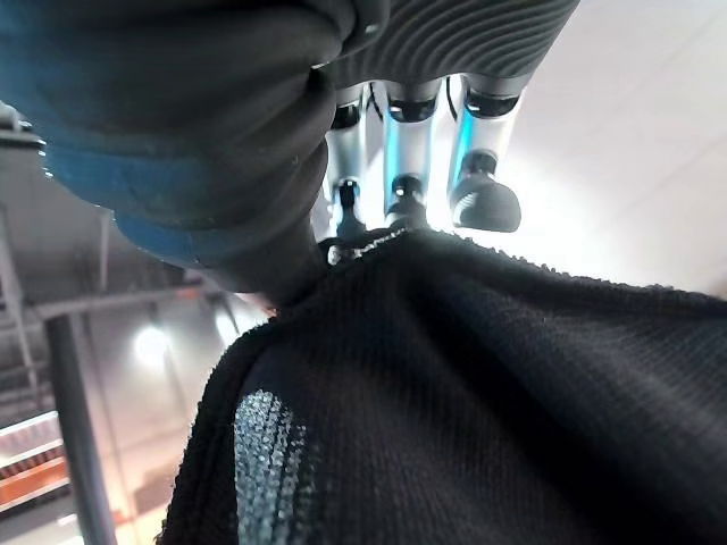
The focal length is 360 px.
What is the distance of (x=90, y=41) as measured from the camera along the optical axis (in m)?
0.042

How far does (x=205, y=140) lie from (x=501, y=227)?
10.8cm

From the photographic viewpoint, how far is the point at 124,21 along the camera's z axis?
40 millimetres

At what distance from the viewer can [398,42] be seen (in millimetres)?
85

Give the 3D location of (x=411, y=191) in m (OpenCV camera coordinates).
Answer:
(0.027, -0.041, 0.151)

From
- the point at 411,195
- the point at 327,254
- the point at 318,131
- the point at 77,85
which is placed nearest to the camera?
the point at 77,85

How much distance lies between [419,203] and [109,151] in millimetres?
119

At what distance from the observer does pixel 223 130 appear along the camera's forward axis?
5.1 cm

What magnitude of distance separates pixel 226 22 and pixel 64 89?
0.072 ft

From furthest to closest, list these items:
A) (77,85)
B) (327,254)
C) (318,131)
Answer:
1. (327,254)
2. (318,131)
3. (77,85)

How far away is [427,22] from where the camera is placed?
0.081 m

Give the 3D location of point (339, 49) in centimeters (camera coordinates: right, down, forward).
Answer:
(-0.2, -4.3, 6.4)

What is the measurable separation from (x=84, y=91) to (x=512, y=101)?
0.423 feet

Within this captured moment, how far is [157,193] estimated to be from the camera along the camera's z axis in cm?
5.5

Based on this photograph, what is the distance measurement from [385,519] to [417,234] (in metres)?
0.059

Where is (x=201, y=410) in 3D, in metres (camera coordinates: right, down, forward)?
(-0.026, 0.022, 0.063)

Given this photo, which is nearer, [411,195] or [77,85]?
[77,85]

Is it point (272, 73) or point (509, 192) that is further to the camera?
point (509, 192)

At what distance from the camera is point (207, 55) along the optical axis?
0.045 m

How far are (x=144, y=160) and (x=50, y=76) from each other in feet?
0.044

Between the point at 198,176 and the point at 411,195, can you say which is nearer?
the point at 198,176

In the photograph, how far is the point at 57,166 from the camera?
5.7 centimetres

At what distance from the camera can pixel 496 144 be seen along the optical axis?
14.3cm
